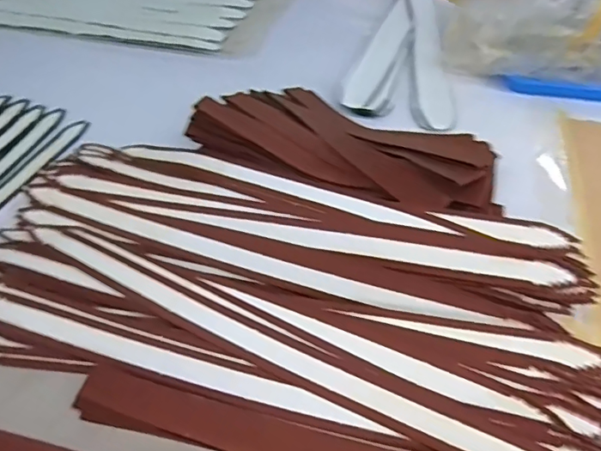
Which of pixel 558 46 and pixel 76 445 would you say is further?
pixel 558 46

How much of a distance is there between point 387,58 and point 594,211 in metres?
0.393

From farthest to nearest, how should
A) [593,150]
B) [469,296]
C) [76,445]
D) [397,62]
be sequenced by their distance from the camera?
[397,62] > [593,150] > [469,296] > [76,445]

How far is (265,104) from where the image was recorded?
2.406 ft

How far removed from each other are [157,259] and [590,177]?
57.4cm

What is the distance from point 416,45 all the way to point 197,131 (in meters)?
0.491

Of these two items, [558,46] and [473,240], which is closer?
[473,240]

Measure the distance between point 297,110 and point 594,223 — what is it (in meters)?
0.403

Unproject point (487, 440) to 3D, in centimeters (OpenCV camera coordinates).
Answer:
(14.4, 16.9, 41.4)

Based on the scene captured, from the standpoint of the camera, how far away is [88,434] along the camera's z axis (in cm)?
41.0

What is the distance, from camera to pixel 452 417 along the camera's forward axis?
1.388 ft

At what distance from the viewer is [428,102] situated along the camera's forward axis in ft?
2.653

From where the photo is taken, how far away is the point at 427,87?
33.20 inches

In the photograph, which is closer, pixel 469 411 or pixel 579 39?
pixel 469 411

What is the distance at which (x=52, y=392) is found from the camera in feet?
1.371

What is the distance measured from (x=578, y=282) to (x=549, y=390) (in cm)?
11.3

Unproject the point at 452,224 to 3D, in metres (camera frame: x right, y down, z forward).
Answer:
(0.150, 0.000, 0.534)

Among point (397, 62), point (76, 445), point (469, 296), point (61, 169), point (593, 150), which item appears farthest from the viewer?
point (397, 62)

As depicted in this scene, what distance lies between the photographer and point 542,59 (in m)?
0.800

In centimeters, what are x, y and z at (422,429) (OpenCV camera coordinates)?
(9.6, 16.5, 41.9)

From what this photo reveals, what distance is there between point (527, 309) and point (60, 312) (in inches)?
17.58

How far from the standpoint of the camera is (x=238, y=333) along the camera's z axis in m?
0.456

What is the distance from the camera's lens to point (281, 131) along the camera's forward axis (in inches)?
26.67
